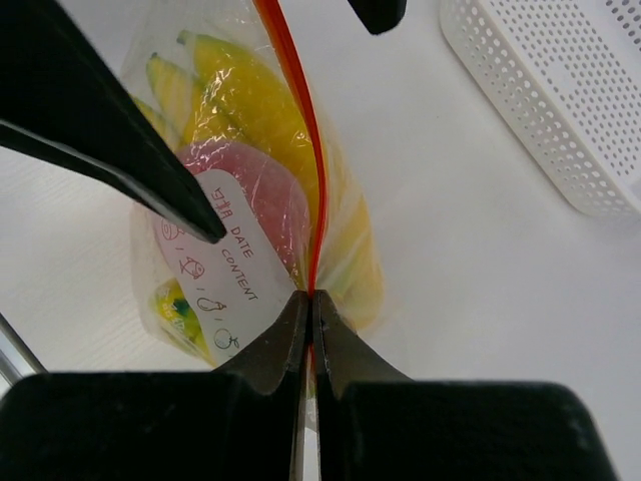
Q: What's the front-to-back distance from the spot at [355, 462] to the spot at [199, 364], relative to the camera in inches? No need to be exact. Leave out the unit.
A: 12
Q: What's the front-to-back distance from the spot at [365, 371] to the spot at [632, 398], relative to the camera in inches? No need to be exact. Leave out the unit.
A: 13
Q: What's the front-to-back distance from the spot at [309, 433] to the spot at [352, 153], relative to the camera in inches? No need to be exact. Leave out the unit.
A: 11
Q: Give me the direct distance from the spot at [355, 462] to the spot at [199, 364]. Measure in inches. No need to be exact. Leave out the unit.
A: 13
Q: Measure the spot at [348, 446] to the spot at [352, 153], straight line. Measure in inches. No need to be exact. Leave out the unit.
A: 14
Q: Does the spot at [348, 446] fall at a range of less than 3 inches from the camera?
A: Yes.
